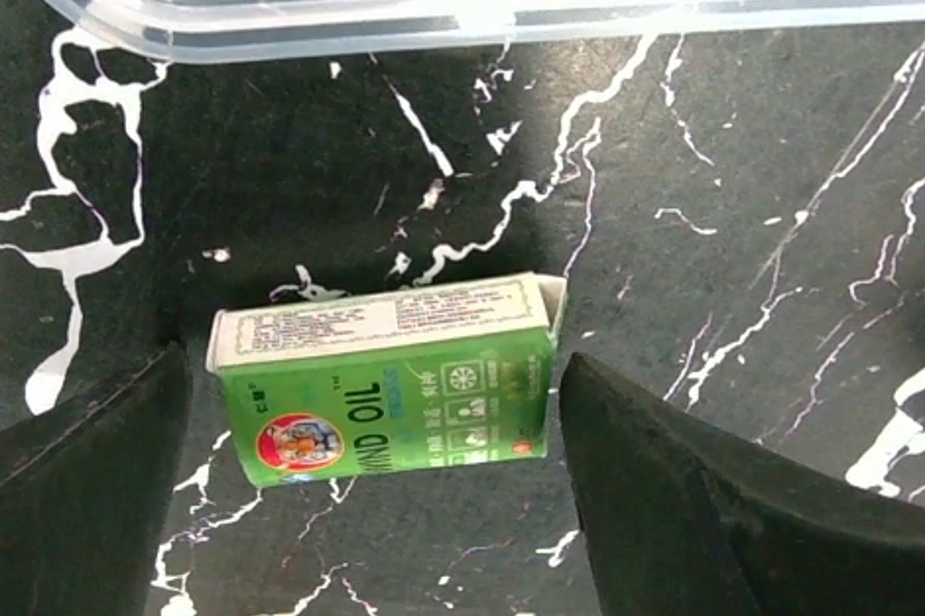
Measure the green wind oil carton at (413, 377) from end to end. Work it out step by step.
Real size ~ 5.5 cm
Edges: (224, 397), (551, 363)
Size in pixels = sqrt((551 - 224)**2 + (397 - 363)**2) = 329 px
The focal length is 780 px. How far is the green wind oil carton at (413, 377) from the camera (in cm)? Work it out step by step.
Depth = focal length * real size / size in pixels = 780 * 5.5 / 329 = 13.0 cm
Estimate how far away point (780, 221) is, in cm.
14.1
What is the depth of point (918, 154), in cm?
13.5
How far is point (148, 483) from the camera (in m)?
0.125
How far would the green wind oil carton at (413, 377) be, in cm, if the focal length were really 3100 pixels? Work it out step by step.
Depth = focal length * real size / size in pixels = 3100 * 5.5 / 329 = 51.8 cm
